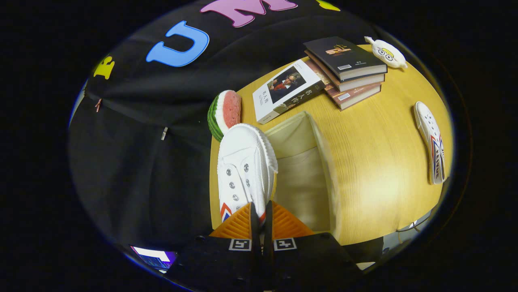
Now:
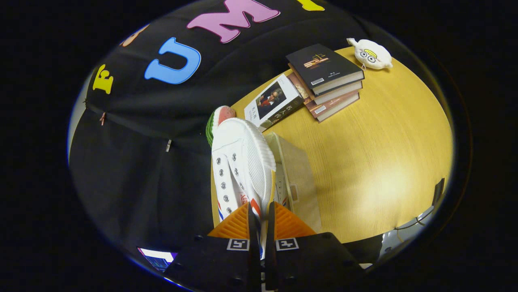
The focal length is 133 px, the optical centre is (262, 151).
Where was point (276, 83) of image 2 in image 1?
[292, 68]
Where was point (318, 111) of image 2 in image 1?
[342, 98]
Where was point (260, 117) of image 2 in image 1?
[274, 100]
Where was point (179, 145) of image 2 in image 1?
[176, 133]
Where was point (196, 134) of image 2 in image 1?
[196, 122]
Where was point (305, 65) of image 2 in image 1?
[327, 52]
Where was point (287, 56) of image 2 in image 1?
[305, 44]
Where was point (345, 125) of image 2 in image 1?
[368, 115]
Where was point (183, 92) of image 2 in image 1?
[185, 76]
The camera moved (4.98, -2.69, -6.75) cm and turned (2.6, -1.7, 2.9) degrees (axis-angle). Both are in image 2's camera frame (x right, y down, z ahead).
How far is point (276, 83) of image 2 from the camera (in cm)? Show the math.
Match in image 1: (292, 68)
Lens distortion: too large to triangulate
Depth by eye ≈ 46.1 cm
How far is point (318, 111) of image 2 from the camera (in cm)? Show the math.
Match in image 1: (342, 98)
Lens distortion: too large to triangulate
Depth by eye ≈ 35.2 cm
